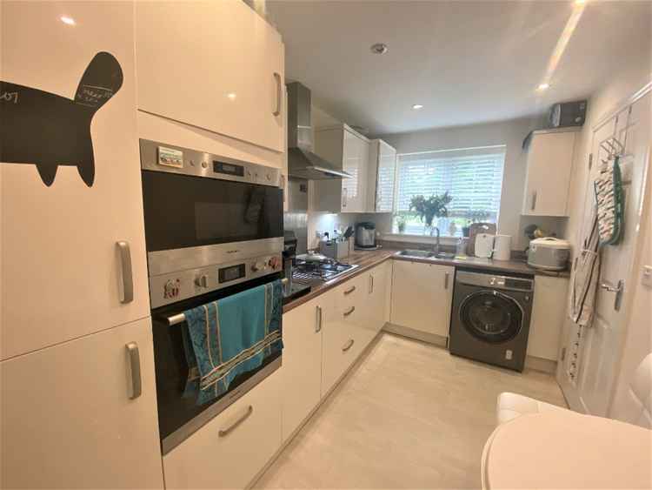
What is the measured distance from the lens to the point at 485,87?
208 cm

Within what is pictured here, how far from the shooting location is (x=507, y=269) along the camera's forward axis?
2.38 m

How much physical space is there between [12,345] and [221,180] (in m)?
0.67

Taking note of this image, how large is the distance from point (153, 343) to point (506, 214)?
11.1ft

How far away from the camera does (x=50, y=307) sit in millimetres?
600

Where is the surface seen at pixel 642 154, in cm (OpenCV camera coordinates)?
(158, -45, 135)

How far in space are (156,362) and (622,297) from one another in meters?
2.14

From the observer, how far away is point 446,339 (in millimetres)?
2793

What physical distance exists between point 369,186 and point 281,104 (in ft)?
6.74

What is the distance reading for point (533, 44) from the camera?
1.55m

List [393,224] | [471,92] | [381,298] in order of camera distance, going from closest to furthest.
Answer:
[471,92]
[381,298]
[393,224]

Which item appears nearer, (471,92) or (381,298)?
(471,92)

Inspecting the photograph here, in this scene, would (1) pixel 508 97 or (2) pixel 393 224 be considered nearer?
(1) pixel 508 97

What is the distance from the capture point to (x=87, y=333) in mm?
664

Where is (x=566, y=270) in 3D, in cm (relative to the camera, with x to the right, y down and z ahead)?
(204, 21, 229)

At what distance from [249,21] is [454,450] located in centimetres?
241

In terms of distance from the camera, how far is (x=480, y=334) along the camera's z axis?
2.50 metres

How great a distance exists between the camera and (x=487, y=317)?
8.19ft

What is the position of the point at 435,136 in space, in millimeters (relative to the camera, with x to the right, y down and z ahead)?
(1320, -1315, 3270)

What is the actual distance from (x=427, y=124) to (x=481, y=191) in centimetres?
99

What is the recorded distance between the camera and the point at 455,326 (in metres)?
2.60

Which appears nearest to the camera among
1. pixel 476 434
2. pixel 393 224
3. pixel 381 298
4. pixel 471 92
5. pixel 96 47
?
pixel 96 47
